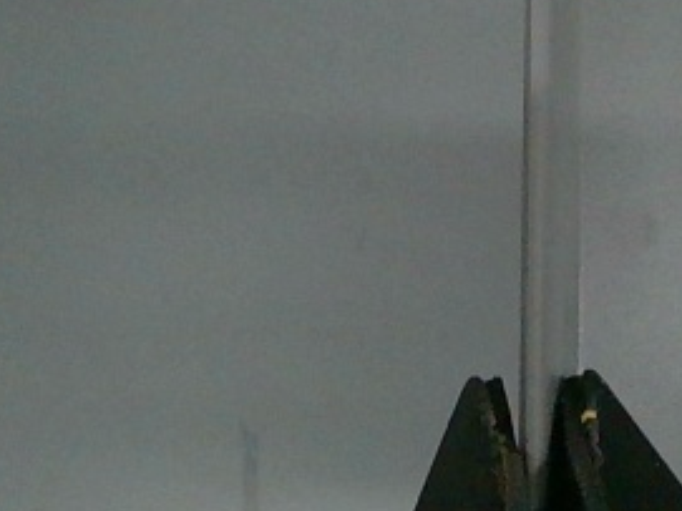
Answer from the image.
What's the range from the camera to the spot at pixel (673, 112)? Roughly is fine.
about 106 mm
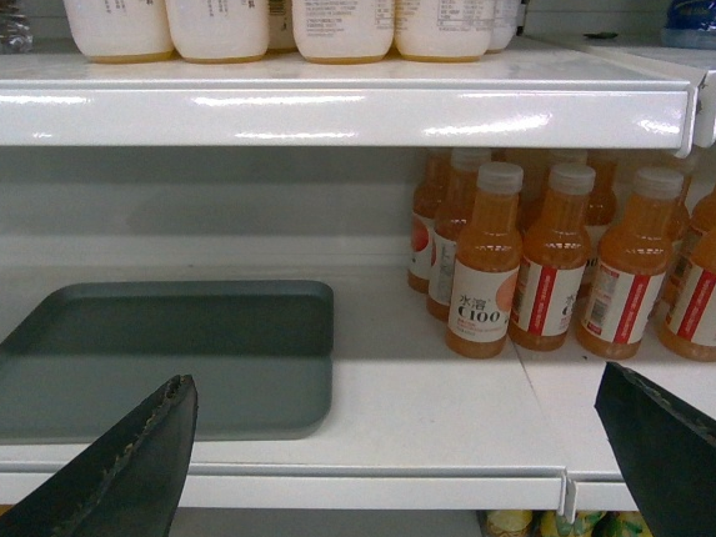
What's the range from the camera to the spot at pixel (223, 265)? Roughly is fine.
about 686 mm
